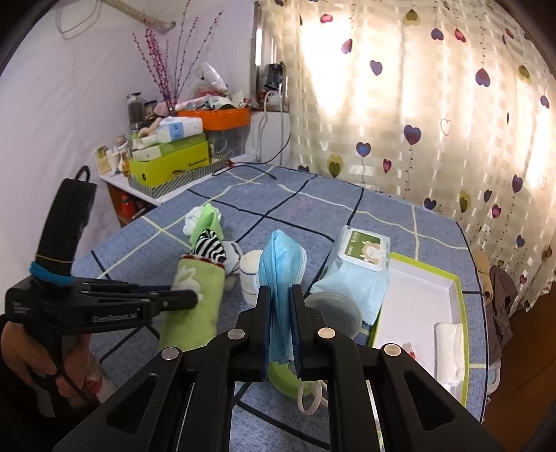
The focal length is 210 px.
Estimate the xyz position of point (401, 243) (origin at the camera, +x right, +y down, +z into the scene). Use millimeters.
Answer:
(236, 15, 360)

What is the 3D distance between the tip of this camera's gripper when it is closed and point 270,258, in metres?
0.024

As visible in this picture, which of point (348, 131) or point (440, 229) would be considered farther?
point (348, 131)

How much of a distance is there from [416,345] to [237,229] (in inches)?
13.19

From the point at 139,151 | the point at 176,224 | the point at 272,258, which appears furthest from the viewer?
the point at 139,151

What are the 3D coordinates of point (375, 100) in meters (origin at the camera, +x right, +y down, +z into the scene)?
(0.263, -0.363, 0.447)

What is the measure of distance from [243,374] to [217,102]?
0.743m

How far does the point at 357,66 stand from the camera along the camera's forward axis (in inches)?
15.96

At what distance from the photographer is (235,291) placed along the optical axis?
268 mm

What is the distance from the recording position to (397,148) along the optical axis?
505 mm

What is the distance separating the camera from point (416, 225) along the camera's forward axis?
0.414 meters

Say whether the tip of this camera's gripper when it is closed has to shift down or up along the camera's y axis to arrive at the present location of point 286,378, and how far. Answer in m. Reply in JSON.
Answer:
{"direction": "down", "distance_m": 0.074}

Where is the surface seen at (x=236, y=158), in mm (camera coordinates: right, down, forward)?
(-154, -292, 758)

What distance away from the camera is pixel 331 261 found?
0.263 meters

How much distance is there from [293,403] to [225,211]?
35.9cm

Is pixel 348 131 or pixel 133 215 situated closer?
pixel 348 131

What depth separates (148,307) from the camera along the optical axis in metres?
0.111

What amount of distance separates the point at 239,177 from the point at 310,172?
0.213 meters

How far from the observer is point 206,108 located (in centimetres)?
59.7

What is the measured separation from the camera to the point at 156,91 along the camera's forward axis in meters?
0.770

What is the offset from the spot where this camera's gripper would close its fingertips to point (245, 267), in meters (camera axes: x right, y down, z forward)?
(-0.036, -0.003, 0.100)

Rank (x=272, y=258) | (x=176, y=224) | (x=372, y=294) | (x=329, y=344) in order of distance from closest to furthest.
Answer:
(x=329, y=344), (x=272, y=258), (x=372, y=294), (x=176, y=224)

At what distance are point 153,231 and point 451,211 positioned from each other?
2.583 feet

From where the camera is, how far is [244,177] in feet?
1.877

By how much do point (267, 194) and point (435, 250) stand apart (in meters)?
0.390

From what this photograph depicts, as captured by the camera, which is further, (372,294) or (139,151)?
(139,151)

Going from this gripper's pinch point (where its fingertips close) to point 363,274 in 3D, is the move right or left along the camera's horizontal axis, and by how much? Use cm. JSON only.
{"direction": "right", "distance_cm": 9.4}
